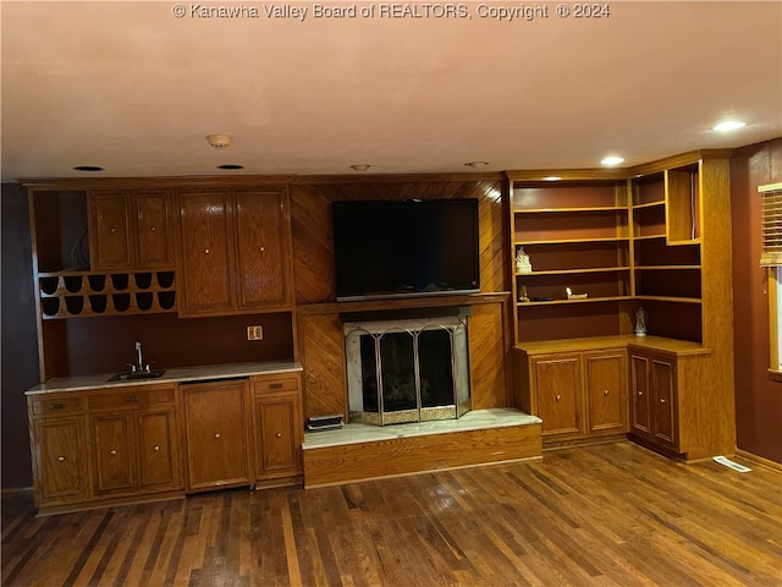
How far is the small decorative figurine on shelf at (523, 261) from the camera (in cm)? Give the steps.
Opposite edges: (521, 246), (524, 273)
True span ~ 23.7 cm
Apparent span = sqrt((524 - 521)**2 + (273 - 246)**2) = 27 px
Focal length ~ 580 px
Distance = focal length * true span / apparent span = 580 * 23.7 / 27 = 509.1 cm
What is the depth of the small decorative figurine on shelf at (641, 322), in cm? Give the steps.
Opposite edges: (640, 307), (640, 336)
True span ~ 26.8 cm
Apparent span = 336 - 307 = 29 px
Distance = focal length * true span / apparent span = 580 * 26.8 / 29 = 536.0 cm
